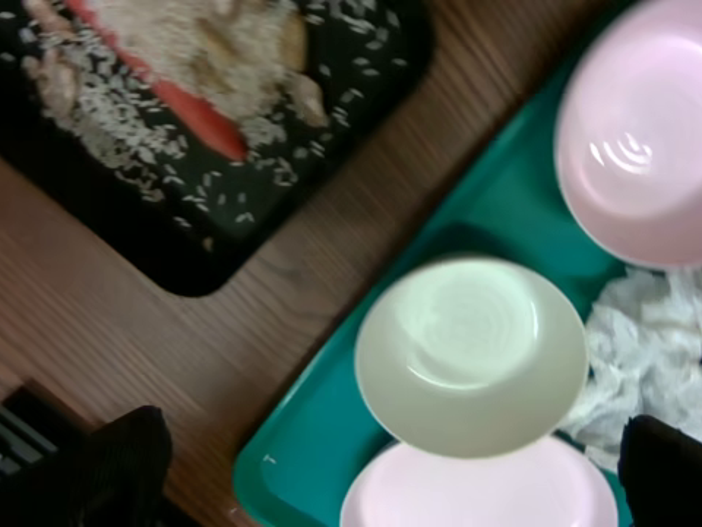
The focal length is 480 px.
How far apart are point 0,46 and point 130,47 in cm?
8.6

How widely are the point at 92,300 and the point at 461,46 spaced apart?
0.26 meters

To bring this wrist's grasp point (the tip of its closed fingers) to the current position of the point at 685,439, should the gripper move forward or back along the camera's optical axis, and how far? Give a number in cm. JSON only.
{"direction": "back", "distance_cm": 2.2}

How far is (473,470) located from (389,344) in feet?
0.41

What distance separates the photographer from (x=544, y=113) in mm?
232

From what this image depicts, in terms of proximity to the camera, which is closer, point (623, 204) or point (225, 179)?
point (623, 204)

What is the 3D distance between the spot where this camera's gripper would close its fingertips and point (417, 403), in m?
0.19

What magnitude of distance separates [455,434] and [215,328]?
16.0 cm

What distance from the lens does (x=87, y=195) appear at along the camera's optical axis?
0.26 m

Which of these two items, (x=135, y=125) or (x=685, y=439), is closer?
(x=685, y=439)

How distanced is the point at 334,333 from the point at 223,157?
0.12m

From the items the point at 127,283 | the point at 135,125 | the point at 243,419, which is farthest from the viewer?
the point at 243,419

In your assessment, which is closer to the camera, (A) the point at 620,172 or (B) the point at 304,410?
(A) the point at 620,172

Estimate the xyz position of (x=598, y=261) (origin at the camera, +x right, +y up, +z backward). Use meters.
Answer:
(0.141, 0.001, -0.258)

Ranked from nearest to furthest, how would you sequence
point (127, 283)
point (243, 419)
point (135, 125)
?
point (135, 125)
point (127, 283)
point (243, 419)

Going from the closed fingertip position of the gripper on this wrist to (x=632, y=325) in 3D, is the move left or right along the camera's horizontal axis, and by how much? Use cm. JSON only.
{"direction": "right", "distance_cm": 13.3}

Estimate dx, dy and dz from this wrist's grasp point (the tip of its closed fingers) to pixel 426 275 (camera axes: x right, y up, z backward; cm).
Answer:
(3.3, 2.7, -16.3)

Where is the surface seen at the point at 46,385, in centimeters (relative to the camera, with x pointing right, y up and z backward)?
(-20.4, -8.3, -33.8)

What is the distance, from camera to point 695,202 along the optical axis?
8.97 inches

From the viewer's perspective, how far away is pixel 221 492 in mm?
358

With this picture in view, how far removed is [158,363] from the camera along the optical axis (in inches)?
12.68

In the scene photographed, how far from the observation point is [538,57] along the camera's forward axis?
23.0cm

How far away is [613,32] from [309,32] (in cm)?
13.9

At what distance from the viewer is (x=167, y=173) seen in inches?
10.69

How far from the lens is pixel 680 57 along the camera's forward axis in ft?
0.70

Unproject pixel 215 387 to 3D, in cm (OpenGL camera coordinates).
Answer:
(-8.9, -8.2, -32.4)

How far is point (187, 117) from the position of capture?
0.24m
